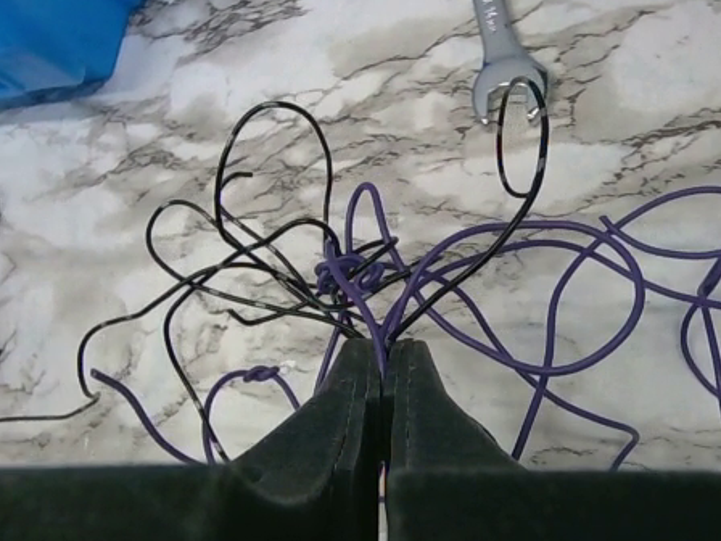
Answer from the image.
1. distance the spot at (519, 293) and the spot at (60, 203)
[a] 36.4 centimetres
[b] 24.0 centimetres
[b]
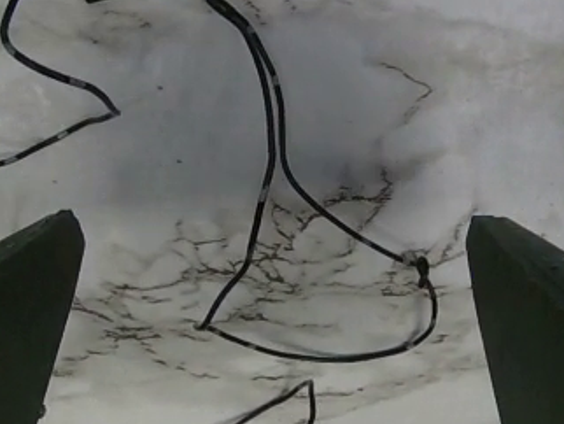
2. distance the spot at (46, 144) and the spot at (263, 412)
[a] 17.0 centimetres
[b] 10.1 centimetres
[b]
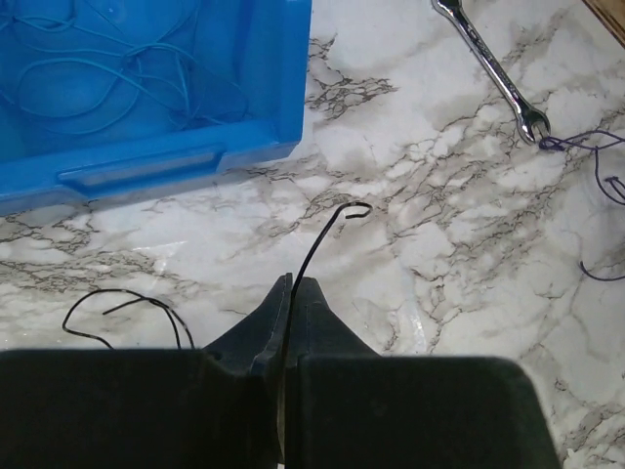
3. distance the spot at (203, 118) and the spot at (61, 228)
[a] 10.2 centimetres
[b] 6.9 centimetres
[a]
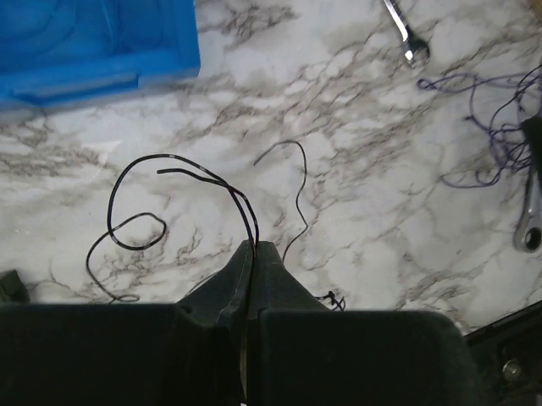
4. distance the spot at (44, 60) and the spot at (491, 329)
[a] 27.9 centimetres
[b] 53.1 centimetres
[b]
